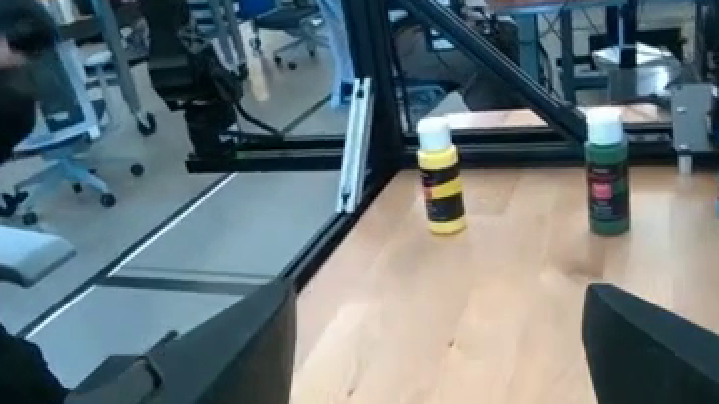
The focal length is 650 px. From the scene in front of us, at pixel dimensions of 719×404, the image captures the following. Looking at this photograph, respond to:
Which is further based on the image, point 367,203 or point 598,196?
point 367,203

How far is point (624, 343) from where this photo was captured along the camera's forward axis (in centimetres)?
9.0

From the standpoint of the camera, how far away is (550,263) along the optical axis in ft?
1.634

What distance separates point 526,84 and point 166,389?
0.611m

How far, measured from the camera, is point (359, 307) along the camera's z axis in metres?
0.494

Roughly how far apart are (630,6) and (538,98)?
4.285 ft

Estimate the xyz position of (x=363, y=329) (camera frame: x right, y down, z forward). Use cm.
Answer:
(0.3, 9.1, 46.6)

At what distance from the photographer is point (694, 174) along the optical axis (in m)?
0.589

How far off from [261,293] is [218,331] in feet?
0.051

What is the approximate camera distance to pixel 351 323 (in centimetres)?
47.6

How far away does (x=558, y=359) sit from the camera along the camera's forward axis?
0.396 metres

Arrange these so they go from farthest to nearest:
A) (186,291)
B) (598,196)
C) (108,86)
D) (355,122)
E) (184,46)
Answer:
1. (108,86)
2. (186,291)
3. (184,46)
4. (355,122)
5. (598,196)

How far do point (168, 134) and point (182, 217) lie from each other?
1.376 meters

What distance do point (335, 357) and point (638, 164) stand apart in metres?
0.374

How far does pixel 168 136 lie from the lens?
160.40 inches

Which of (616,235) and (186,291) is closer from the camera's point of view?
(616,235)

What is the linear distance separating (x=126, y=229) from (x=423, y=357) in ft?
8.812

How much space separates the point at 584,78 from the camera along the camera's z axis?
3.099 m

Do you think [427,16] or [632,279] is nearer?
[632,279]

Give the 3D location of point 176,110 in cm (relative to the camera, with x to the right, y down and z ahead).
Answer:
(-22.6, -11.3, 81.0)

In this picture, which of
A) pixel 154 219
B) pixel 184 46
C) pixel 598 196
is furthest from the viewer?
pixel 154 219

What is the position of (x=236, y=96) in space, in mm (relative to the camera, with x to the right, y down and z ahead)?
(-153, -132, 814)

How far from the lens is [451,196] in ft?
1.827
